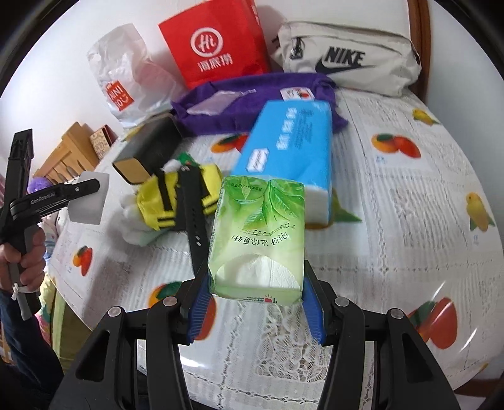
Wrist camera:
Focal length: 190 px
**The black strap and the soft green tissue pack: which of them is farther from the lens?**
The black strap.

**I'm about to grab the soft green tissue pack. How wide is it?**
5.4 centimeters.

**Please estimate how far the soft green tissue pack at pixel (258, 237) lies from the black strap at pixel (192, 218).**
11.1 centimeters.

